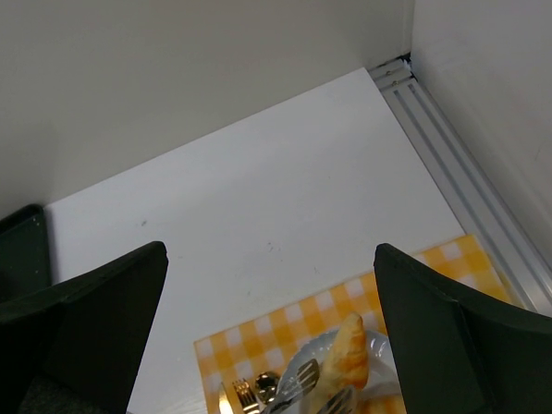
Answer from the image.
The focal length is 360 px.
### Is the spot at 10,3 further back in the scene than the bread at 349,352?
yes

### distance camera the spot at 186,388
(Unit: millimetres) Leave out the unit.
563

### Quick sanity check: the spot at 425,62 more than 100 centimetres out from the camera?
no

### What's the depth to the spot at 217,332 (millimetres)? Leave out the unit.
586

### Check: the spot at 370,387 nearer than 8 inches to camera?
no

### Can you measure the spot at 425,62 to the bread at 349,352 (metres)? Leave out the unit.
0.546

